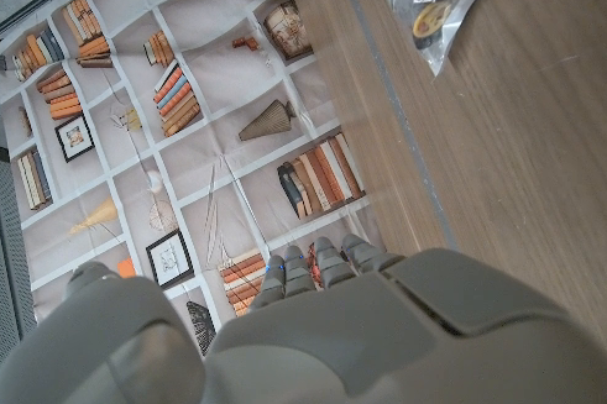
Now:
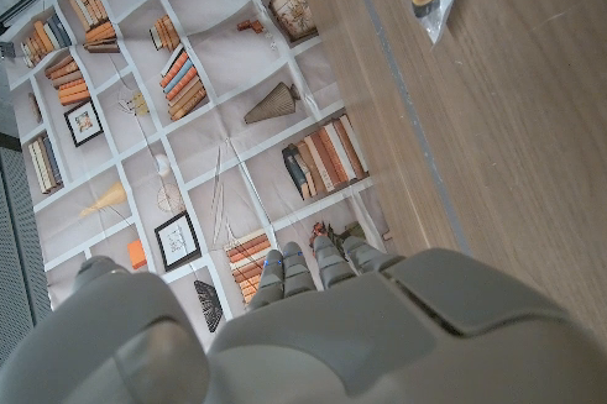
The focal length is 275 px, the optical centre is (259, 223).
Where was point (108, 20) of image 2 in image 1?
[101, 35]
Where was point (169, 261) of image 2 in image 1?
[162, 280]
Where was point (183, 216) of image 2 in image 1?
[176, 235]
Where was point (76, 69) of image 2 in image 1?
[68, 83]
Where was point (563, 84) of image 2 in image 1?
[577, 128]
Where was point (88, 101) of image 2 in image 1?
[79, 116]
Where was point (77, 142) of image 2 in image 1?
[68, 157]
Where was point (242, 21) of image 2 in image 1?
[237, 38]
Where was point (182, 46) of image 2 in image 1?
[176, 62]
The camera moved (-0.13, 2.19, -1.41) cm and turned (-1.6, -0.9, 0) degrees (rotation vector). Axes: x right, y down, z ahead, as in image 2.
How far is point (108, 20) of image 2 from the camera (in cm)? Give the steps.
Same point in image 1: (101, 35)
Lens distortion: small, but non-square pixels can throw off triangulation
Estimated depth ~ 78.1 cm
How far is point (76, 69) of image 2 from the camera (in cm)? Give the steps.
Same point in image 1: (68, 83)
Lens distortion: small, but non-square pixels can throw off triangulation
Estimated depth ~ 78.3 cm
